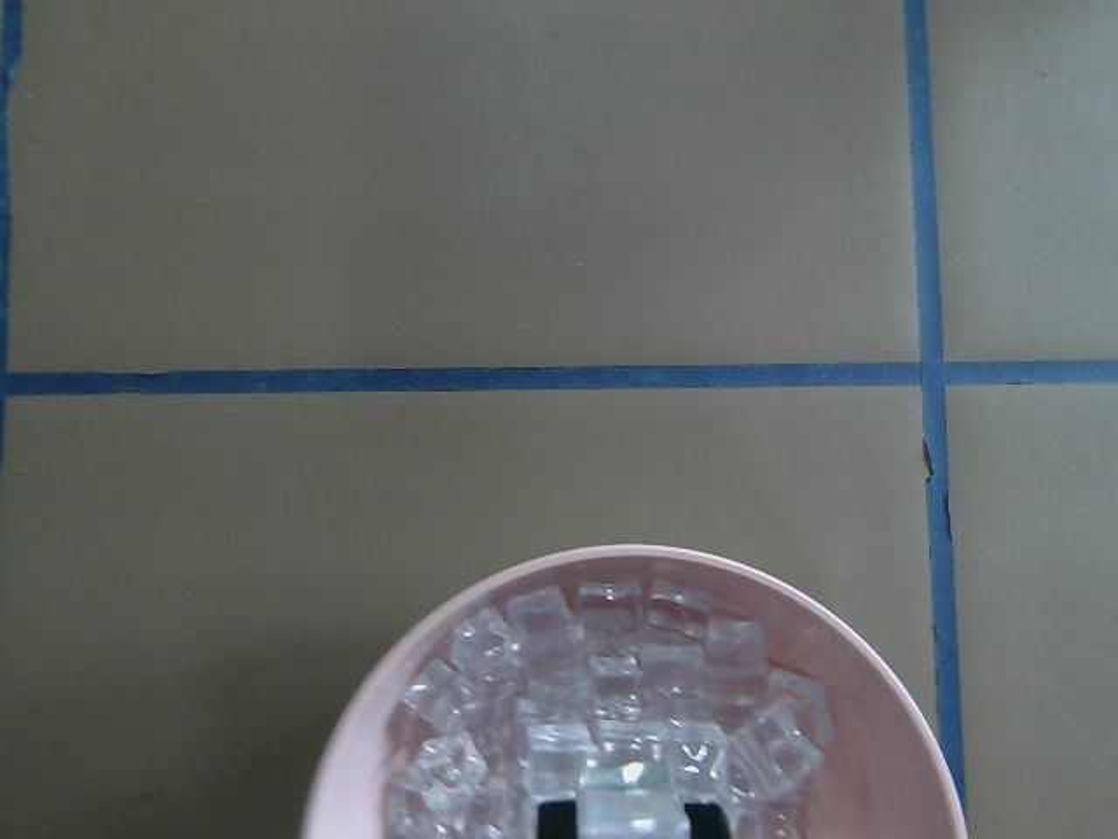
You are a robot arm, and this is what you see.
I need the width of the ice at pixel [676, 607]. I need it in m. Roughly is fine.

0.02

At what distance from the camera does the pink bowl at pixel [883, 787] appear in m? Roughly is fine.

0.28

